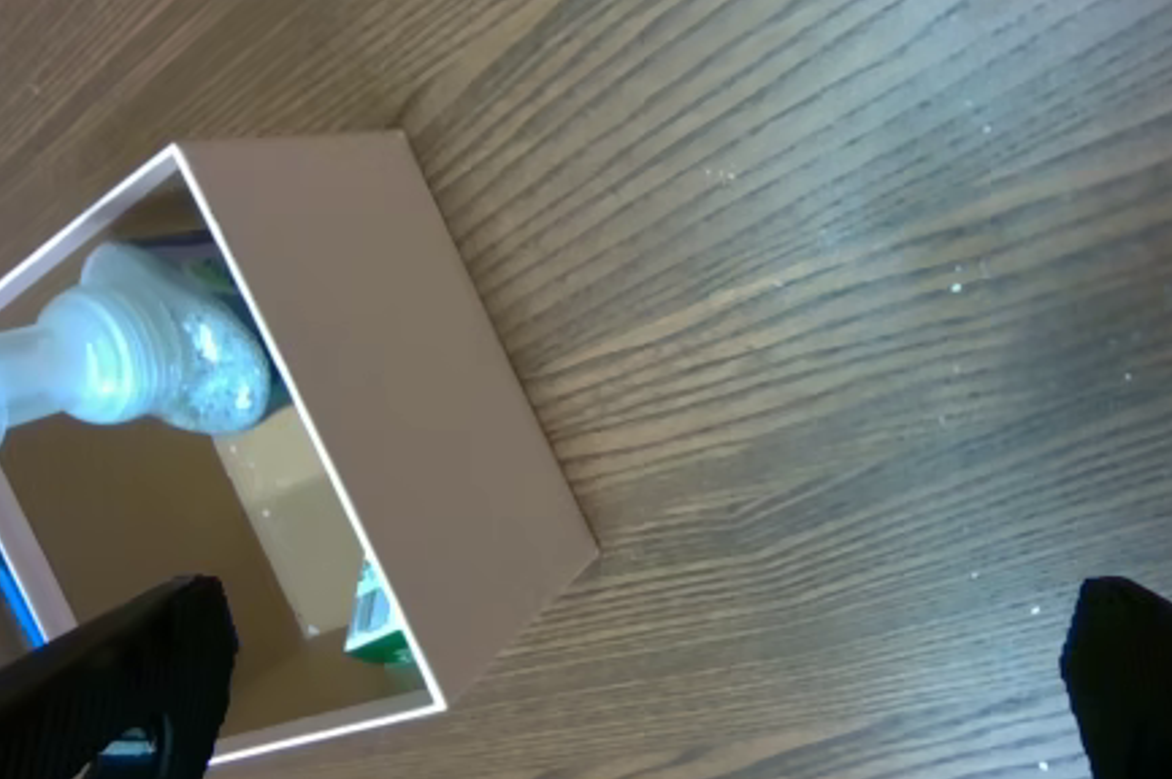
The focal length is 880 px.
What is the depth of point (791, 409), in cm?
30.4
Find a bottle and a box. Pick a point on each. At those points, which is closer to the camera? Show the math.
Bottle: at (136, 350), depth ≈ 25.5 cm
Box: at (407, 442), depth ≈ 28.5 cm
Compare the depths: 25.5 < 28.5
Closer: bottle
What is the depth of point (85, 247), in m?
0.308
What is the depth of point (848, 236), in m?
0.284
